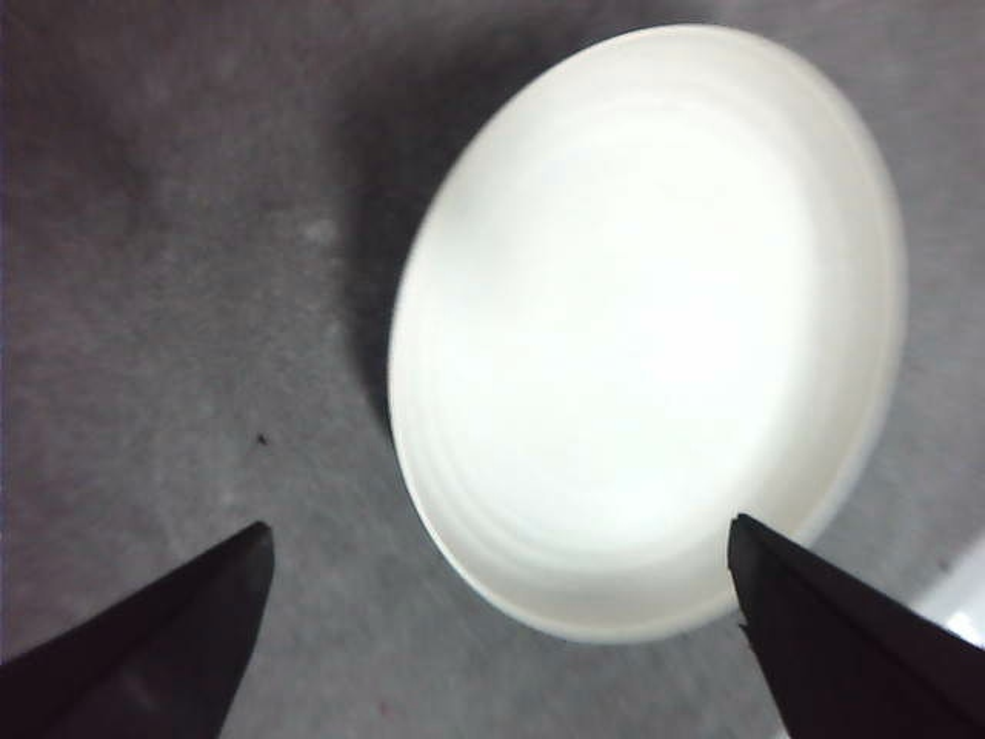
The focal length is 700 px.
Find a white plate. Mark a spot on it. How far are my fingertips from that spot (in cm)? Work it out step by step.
Where the fingertips would meet: at (509, 538), depth ~ 12.3 cm
White plate: at (647, 324), depth ~ 25.4 cm
Ahead = object depth - fingertip depth = 25.4 - 12.3 = 13.1 cm
Right of the fingertips ~ 5.1 cm
Down from the fingertips ~ -4.6 cm
Distance = sqrt(ahead**2 + right**2 + down**2) = sqrt(13.1**2 + 5.1**2 + (-4.6)**2) = 14.8 cm
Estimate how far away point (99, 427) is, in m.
0.208
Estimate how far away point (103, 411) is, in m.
0.208
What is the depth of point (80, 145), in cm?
19.6
